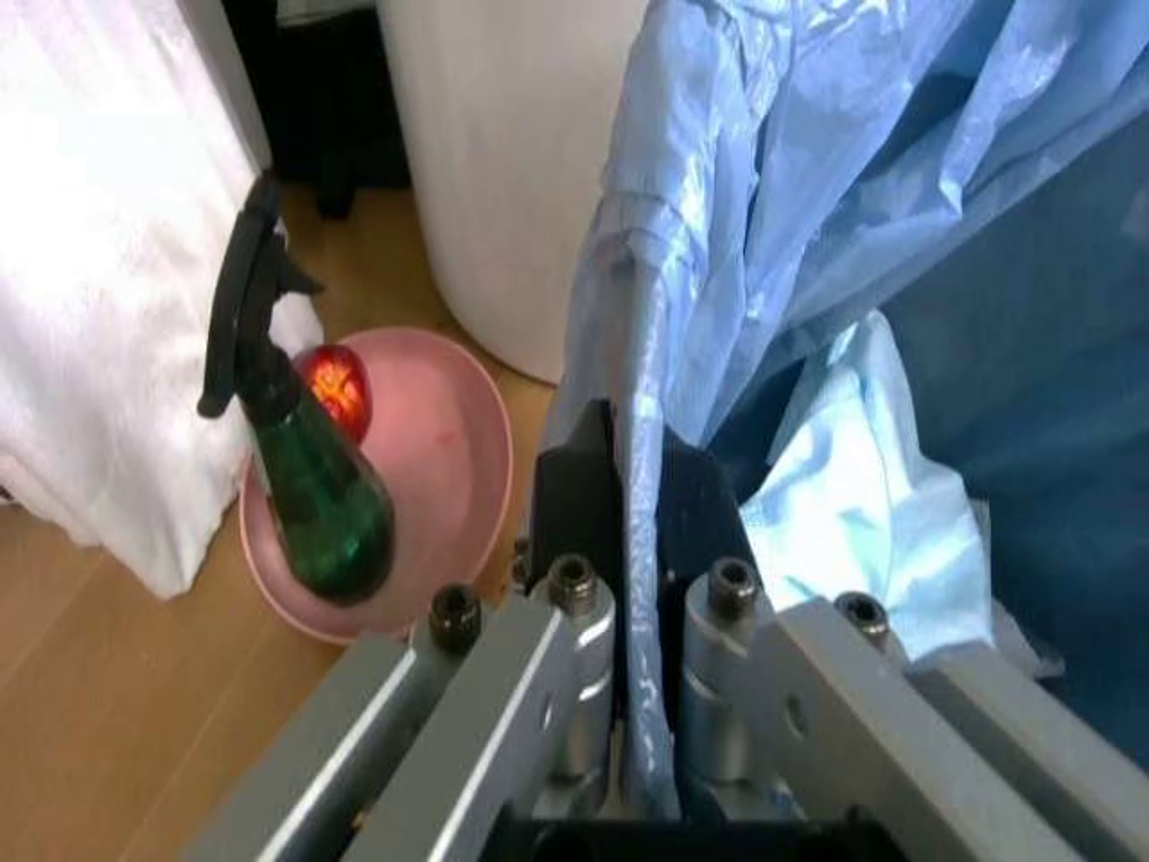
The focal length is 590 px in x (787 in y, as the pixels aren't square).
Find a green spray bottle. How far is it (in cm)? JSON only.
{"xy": [329, 501], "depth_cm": 40.2}
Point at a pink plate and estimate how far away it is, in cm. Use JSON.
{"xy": [437, 440], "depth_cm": 53.0}
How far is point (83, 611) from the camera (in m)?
0.468
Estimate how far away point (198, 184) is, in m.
0.389
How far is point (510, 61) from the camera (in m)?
0.374
